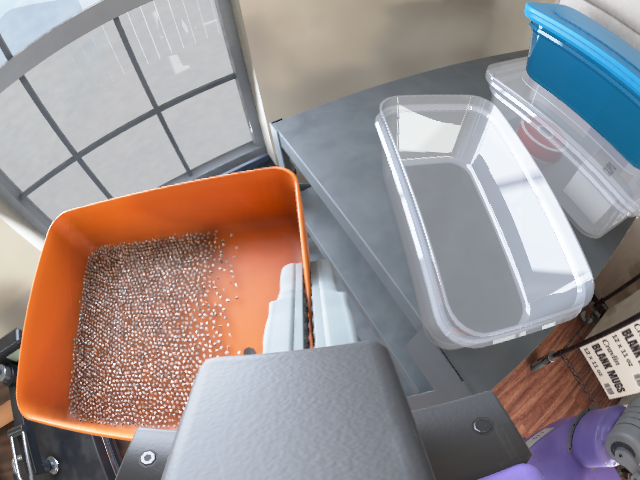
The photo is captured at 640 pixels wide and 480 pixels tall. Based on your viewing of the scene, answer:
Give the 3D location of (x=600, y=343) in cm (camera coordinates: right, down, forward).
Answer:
(127.7, 47.1, 100.2)

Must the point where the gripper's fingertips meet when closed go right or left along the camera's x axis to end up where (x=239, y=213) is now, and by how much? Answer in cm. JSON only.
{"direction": "left", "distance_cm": 4.7}

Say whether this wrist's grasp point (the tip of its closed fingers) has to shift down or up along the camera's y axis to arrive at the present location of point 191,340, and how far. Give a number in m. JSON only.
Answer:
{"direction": "down", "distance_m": 0.040}

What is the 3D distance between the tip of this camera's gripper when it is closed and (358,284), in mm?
376

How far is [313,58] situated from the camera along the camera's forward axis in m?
0.702

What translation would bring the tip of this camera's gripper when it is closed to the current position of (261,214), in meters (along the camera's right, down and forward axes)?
(-0.033, -0.036, 0.041)

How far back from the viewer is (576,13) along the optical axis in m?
0.261

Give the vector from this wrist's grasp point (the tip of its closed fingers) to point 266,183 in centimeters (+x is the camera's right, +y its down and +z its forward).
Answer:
(-2.5, -5.2, 1.6)

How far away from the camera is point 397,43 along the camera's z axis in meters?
0.776

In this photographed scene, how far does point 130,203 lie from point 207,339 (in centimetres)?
9.9

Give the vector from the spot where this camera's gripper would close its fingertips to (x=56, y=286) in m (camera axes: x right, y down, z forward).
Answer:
(-0.176, 0.013, -0.001)

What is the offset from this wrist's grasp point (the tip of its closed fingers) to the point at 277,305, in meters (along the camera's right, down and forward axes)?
(-0.011, 0.007, -0.043)

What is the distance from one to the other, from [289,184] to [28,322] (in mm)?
188

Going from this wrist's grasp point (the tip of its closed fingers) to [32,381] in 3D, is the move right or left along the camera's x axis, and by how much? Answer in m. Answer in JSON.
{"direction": "left", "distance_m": 0.168}

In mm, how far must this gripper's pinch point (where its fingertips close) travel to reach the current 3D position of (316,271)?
17

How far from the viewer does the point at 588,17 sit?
27.1 centimetres

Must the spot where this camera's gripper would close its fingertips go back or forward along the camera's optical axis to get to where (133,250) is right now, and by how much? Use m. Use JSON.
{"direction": "forward", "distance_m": 0.039}

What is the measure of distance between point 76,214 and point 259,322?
0.490 ft

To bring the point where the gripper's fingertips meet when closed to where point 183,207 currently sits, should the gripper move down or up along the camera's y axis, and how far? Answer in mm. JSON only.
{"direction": "up", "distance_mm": 40}

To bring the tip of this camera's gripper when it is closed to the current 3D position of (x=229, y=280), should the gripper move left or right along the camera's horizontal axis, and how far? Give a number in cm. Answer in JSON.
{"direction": "left", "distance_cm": 5.0}
